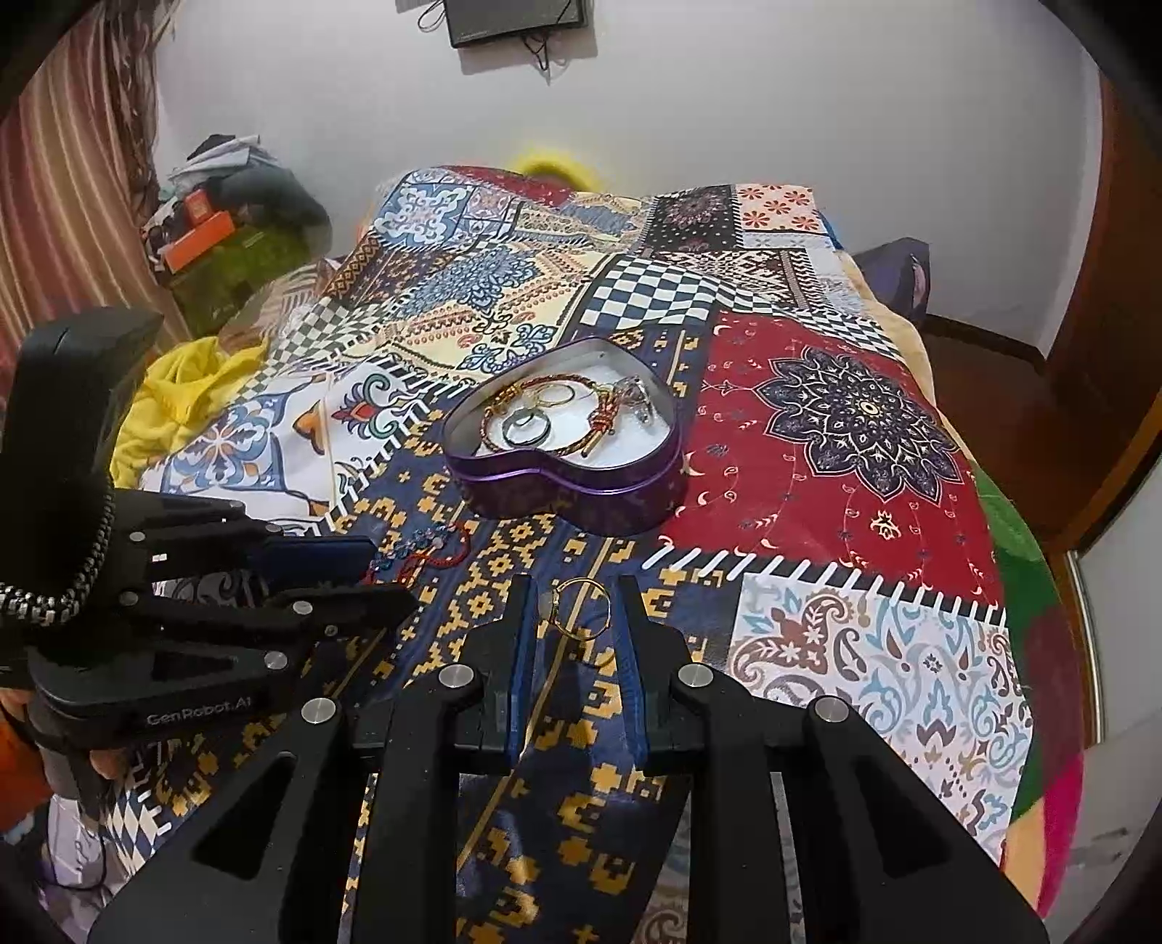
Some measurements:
**need width of the purple heart-shaped tin @ (567,494)
In centimetres, please.**
9.2cm

**Between the bedspread @ (836,449) and the purple heart-shaped tin @ (567,494), how far is it? In centimetres, please.**
12.1cm

